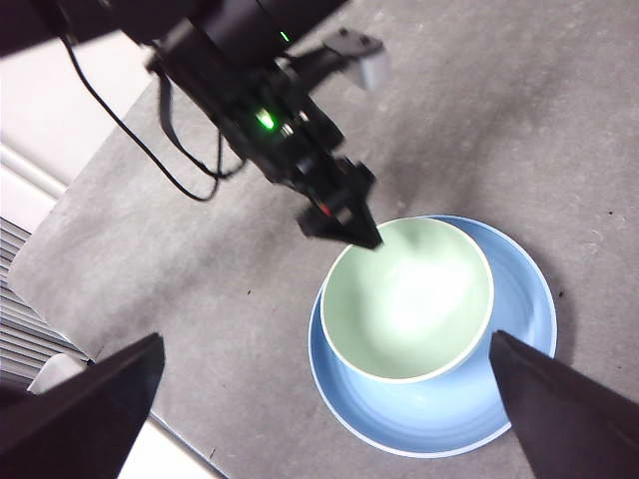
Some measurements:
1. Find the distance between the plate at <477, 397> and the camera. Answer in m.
0.336 m
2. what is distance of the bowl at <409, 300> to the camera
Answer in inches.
15.6 in
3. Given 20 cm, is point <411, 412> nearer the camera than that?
nope
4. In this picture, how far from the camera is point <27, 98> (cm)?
119.3 cm
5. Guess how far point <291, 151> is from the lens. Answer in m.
0.279 m
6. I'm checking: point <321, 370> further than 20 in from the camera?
nope
